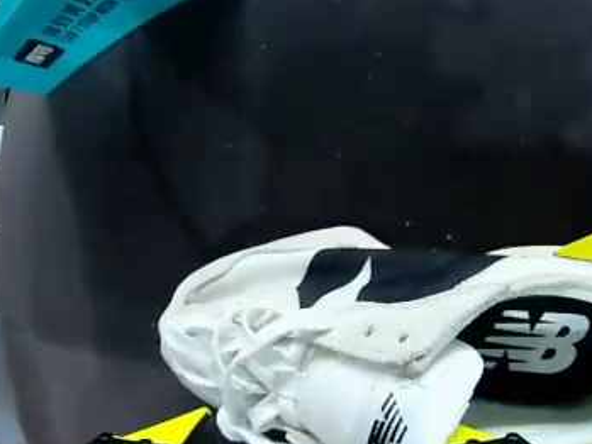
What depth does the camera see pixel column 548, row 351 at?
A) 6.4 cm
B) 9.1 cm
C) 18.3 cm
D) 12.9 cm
D) 12.9 cm

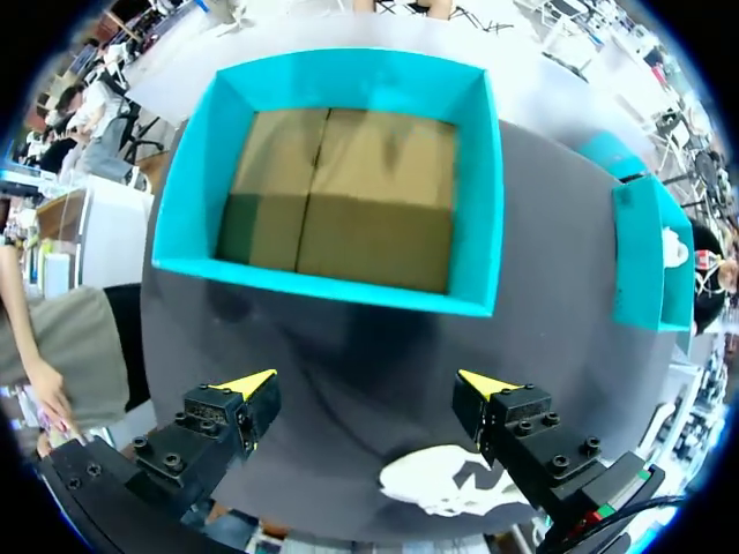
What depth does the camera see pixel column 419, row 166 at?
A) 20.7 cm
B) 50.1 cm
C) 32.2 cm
C) 32.2 cm

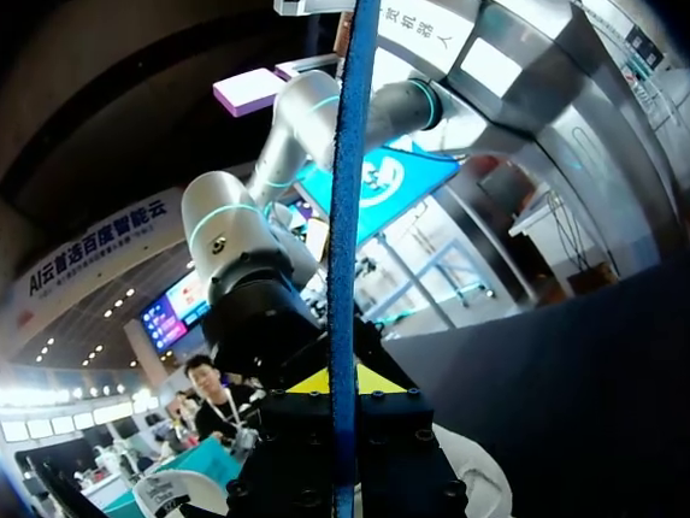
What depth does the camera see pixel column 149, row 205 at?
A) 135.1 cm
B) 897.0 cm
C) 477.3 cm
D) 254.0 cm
C) 477.3 cm

